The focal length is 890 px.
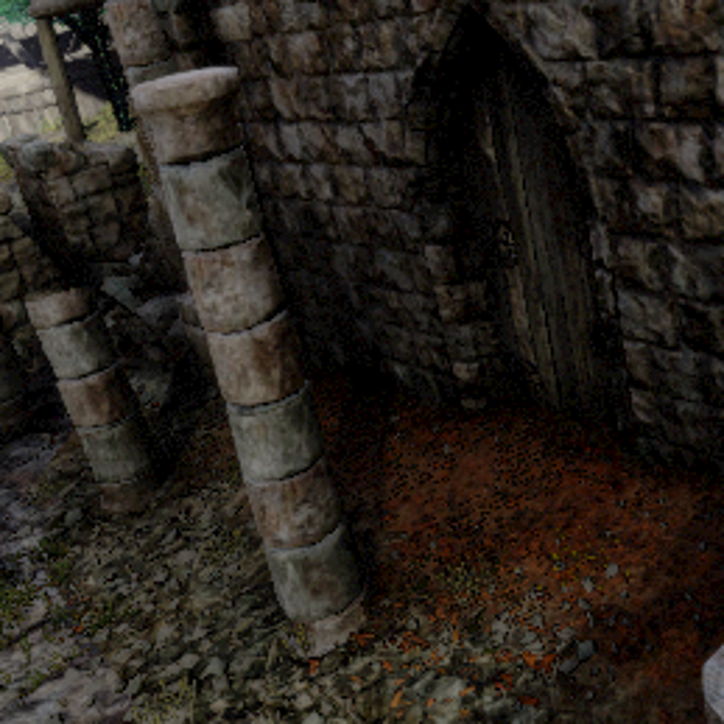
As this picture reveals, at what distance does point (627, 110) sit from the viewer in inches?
225

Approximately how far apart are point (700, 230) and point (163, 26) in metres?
6.21

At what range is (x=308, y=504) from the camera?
19.8 ft

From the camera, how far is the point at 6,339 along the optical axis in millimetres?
11829

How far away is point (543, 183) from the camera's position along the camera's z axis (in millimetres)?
7001

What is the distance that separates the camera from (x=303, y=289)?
1024cm

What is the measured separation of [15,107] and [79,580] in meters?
29.6

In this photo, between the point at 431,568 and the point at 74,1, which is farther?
the point at 74,1

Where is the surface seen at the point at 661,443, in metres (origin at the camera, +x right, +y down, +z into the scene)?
(2.34, 0.63, 6.68)

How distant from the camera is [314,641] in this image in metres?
6.44

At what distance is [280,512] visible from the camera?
6037mm

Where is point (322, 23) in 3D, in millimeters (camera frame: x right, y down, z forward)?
(-293, -3001, 7902)

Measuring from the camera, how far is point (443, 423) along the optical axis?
853 cm

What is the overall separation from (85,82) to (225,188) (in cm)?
3589

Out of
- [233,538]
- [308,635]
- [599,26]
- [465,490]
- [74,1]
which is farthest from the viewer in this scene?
[74,1]

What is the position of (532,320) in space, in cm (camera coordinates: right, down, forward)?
(155, -38, 777)

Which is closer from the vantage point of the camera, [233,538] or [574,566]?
[574,566]

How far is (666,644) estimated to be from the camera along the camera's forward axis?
526cm

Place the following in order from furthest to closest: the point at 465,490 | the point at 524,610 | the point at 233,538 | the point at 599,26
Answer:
the point at 233,538
the point at 465,490
the point at 524,610
the point at 599,26

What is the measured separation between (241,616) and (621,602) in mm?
2909

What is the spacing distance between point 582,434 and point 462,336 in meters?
1.46

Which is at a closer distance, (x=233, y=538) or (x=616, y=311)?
(x=616, y=311)

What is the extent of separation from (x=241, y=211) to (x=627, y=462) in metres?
3.59
